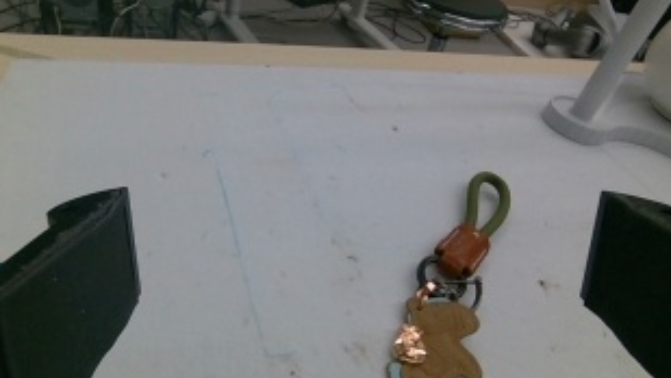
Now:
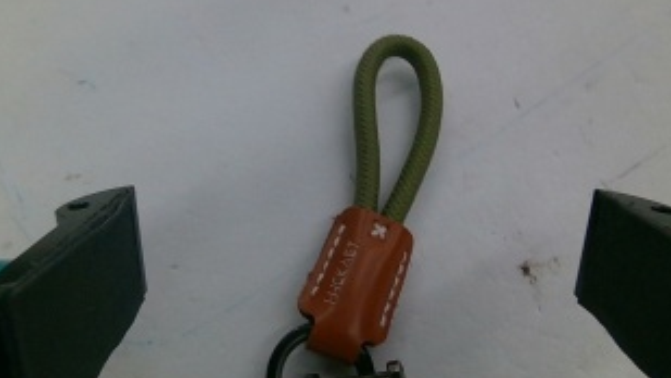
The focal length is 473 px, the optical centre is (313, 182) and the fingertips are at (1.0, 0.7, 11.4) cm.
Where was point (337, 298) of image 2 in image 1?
[455, 248]
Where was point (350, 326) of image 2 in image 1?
[461, 259]
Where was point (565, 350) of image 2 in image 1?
[559, 318]
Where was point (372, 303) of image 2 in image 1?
[470, 255]
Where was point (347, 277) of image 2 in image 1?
[460, 243]
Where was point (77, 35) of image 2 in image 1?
[338, 130]
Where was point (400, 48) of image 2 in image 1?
[491, 179]
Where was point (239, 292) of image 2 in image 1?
[404, 242]
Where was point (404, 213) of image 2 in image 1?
[486, 238]
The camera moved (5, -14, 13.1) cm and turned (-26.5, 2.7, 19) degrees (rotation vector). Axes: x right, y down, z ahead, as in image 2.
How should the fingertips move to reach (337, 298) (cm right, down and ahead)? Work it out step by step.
Same point in image 1: (455, 248)
Lens distortion: small
Without the rotation = (455, 248) rotated by (26.5, -2.7, -19) degrees = (416, -23)
Disparity in y = -23 - 298 = -321 px
Pixels from centre = -23 - 182 = -205 px
Depth = (focal length * move down - pixels from centre * move ahead) / disparity = (473 * (-14) - (-205) * 13.1) / (-321) = (-6622 - (-2685.5)) / (-321) = -3936.5 / (-321) = 12.3 cm
Right of the camera = (x - centre x) * depth / focal length = (337 - 313) * 12.3 / 473 = 0.6 cm
Down from the camera = (y - centre y) * depth / focal length = (298 - 182) * 12.3 / 473 = 3.0 cm
From the fingertips = (right, down, depth) - fingertips = (0.6, 3.0, 12.3) - (1.0, 0.7, 11.4) = (-0.4, 2.3, 0.9) cm
Between the fingers? no
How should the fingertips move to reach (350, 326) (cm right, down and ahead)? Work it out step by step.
Same point in image 1: (461, 259)
Lens distortion: small
Without the rotation = (461, 259) rotated by (26.5, -2.7, -19) degrees = (425, -13)
Disparity in y = -13 - 326 = -339 px
Pixels from centre = -13 - 182 = -195 px
Depth = (focal length * move down - pixels from centre * move ahead) / disparity = (473 * (-14) - (-195) * 13.1) / (-339) = (-6622 - (-2554.5)) / (-339) = -4067.5 / (-339) = 12.0 cm
Right of the camera = (x - centre x) * depth / focal length = (350 - 313) * 12.0 / 473 = 0.9 cm
Down from the camera = (y - centre y) * depth / focal length = (326 - 182) * 12.0 / 473 = 3.7 cm
From the fingertips = (right, down, depth) - fingertips = (0.9, 3.7, 12.0) - (1.0, 0.7, 11.4) = (-0.1, 3.0, 0.6) cm
Between the fingers? no
